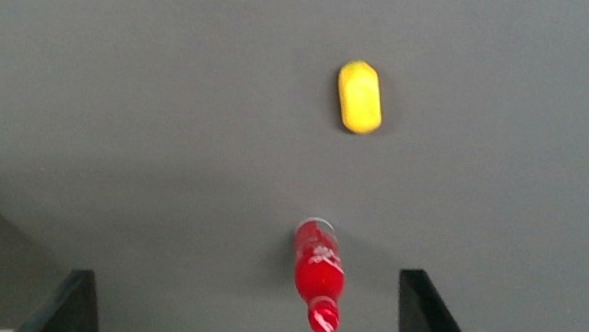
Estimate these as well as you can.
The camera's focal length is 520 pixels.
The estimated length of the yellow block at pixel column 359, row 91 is 3.2 in.
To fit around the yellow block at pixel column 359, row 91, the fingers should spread 1.7 in.
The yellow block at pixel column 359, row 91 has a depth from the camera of 22.6 in.
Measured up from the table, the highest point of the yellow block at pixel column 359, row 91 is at 1.7 in.
